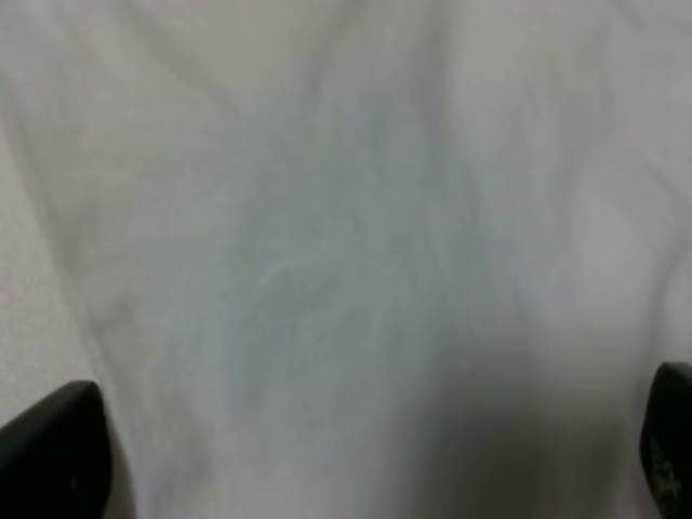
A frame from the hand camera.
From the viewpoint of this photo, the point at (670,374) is 117 mm away.
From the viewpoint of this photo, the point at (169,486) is 123 mm away.
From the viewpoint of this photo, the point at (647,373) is 154 mm away.
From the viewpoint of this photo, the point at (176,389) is 126 mm away.
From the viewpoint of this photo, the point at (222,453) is 125 mm away.
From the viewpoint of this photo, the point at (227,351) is 128 mm away.
